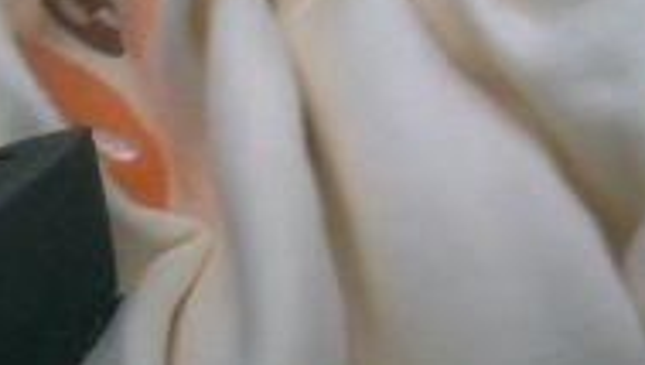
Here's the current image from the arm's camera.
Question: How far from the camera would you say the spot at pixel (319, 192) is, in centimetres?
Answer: 8

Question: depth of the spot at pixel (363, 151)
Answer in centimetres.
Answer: 8

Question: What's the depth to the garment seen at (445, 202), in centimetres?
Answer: 7

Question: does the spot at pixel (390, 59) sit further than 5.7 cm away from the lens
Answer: Yes.

